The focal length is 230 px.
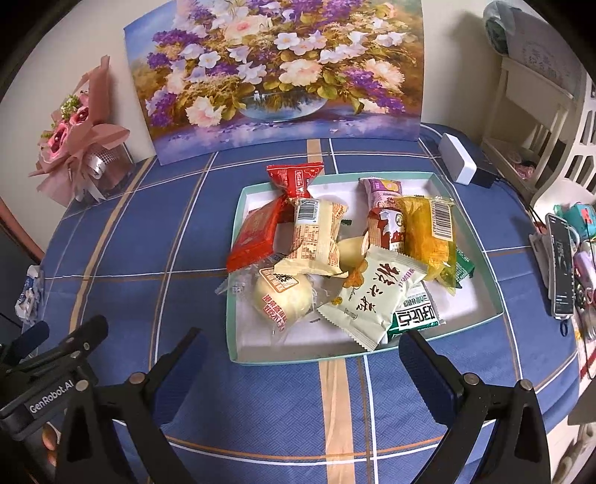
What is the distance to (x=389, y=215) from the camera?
20.7 cm

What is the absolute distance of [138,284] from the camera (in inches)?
10.78

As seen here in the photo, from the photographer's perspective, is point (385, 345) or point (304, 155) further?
point (304, 155)

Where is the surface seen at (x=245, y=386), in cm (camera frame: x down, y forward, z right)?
(12.3, 19.9, -5.6)

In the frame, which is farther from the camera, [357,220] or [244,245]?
[357,220]

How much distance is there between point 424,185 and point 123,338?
500mm

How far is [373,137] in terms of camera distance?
0.402m

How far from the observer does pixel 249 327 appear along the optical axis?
23.0 cm

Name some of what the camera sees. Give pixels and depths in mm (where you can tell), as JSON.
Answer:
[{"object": "flower painting", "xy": [276, 78], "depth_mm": 319}, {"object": "red packet", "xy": [253, 235], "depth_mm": 240}, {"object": "white box", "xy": [456, 162], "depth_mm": 307}, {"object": "phone", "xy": [561, 272]}, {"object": "pale green packet", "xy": [373, 294], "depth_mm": 187}]

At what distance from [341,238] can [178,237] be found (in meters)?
0.239

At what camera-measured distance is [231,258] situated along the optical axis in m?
0.231

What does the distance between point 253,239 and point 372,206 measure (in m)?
0.146

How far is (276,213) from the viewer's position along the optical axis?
0.842ft

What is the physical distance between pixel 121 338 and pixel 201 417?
163 mm

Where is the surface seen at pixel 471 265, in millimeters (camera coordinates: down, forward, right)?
(4, 209, 194)

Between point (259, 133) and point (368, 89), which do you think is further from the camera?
point (259, 133)

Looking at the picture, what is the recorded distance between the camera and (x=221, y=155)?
0.418 m

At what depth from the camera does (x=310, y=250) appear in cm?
20.0
